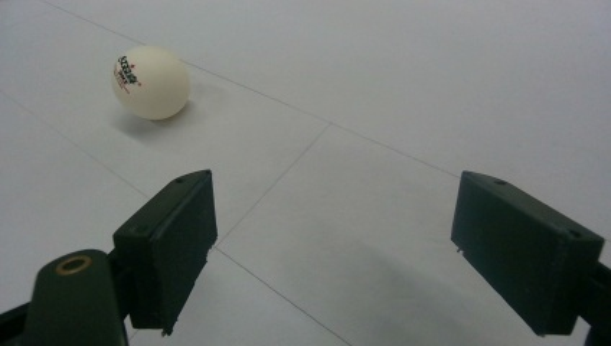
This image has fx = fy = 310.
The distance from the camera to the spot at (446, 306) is 115 millimeters.
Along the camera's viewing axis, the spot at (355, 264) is 126 millimeters out.
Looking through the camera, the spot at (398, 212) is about 141 millimeters away.
